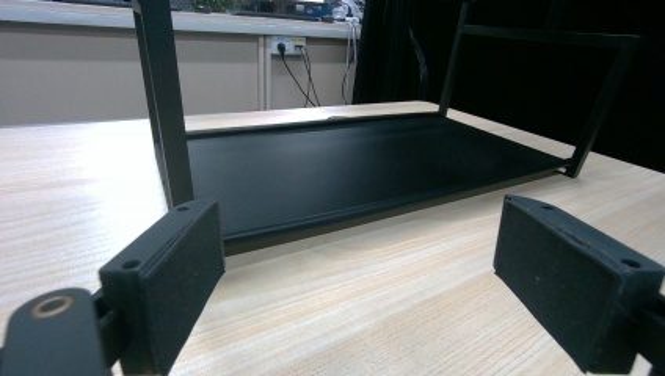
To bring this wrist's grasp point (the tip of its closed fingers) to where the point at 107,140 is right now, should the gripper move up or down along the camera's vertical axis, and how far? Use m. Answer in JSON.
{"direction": "up", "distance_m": 0.068}

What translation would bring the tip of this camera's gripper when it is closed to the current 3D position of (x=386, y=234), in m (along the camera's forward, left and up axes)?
(0.171, -0.036, -0.030)

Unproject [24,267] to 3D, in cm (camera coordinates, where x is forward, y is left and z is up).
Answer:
(21.0, 19.1, -4.9)

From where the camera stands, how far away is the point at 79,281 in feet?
0.673

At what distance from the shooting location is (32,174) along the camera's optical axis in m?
0.320

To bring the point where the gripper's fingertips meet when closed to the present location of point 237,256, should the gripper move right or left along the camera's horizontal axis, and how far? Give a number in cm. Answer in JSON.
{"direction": "left", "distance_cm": 7.7}

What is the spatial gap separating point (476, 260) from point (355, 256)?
0.094 m

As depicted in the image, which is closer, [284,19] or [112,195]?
[112,195]

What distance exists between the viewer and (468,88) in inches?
45.20

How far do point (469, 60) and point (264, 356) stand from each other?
3.910 feet

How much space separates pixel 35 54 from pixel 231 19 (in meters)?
0.662

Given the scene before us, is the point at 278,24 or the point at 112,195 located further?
the point at 278,24

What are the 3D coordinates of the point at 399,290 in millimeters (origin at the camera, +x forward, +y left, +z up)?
(223, -44, -67)

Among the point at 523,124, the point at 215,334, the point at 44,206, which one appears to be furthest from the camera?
the point at 523,124

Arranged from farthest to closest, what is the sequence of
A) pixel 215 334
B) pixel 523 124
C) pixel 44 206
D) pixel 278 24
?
pixel 278 24 → pixel 523 124 → pixel 44 206 → pixel 215 334

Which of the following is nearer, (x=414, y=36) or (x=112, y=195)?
(x=112, y=195)

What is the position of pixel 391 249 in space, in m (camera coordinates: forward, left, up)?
(0.264, -0.046, -0.047)

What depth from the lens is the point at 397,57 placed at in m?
1.343

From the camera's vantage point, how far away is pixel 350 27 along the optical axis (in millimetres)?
1578

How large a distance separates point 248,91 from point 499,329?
4.836 ft

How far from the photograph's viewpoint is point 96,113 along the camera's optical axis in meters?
1.254

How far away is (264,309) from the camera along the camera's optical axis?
19.8 cm

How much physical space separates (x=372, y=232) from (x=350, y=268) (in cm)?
5.3

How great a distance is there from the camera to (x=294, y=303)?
0.205 metres

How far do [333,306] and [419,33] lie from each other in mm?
1312

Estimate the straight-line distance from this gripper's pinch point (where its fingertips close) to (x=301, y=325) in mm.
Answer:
106

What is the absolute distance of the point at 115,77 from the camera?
1.225 metres
